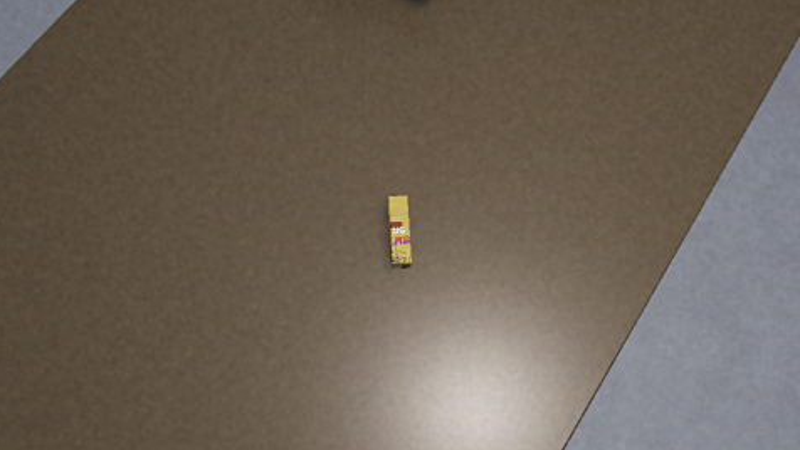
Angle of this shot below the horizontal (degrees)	67
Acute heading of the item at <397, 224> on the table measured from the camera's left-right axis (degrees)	87
